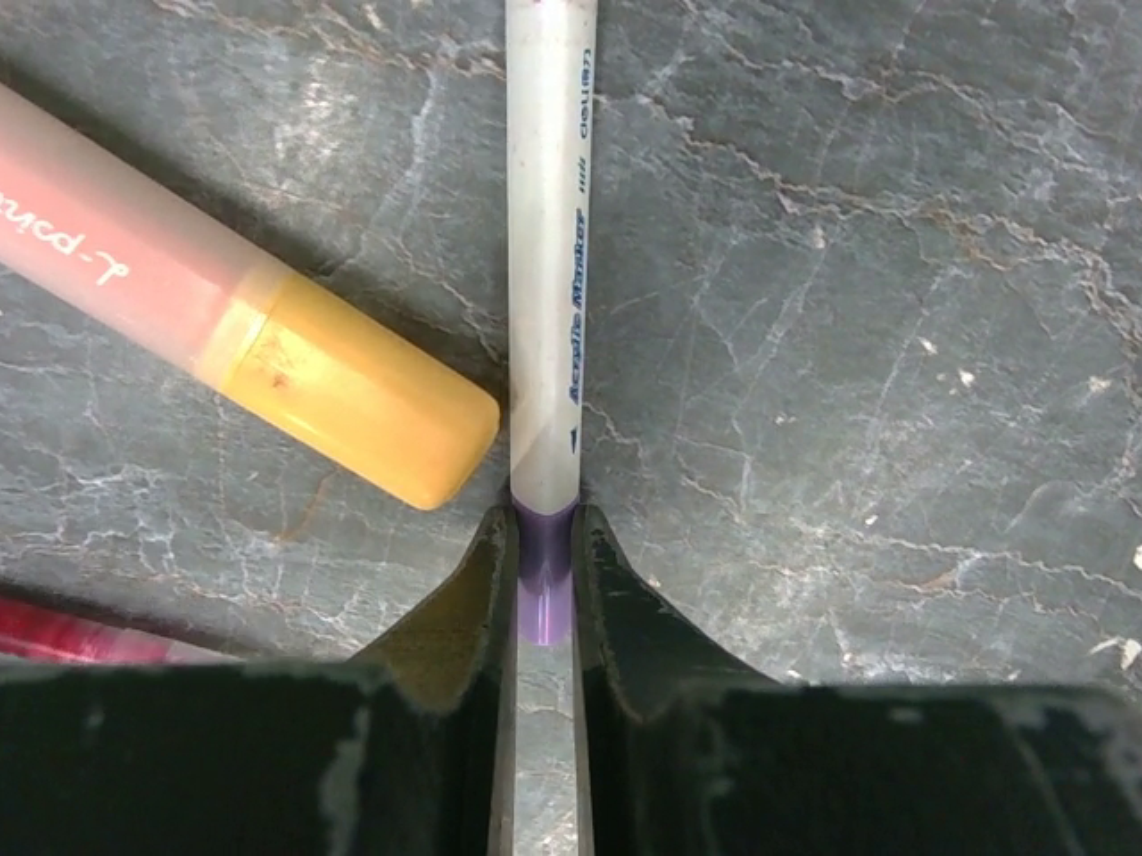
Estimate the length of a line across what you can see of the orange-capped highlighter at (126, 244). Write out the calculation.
Actual size ~ 2.2 cm
Edge pixels: (87, 311), (160, 188)
Size in pixels = sqrt((160 - 87)**2 + (311 - 188)**2) = 143 px
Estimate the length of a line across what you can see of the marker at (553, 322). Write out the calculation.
Actual size ~ 1.2 cm
Edge pixels: (509, 322), (584, 322)
Size in pixels = 584 - 509 = 75 px
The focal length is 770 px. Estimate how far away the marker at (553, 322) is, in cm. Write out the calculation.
Depth = focal length * actual size / size in pixels = 770 * 1.2 / 75 = 12.3 cm
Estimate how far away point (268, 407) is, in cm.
12.2
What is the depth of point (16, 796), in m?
0.030
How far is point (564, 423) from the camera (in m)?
0.132
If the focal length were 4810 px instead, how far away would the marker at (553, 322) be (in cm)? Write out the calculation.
Depth = focal length * actual size / size in pixels = 4810 * 1.2 / 75 = 77.0 cm
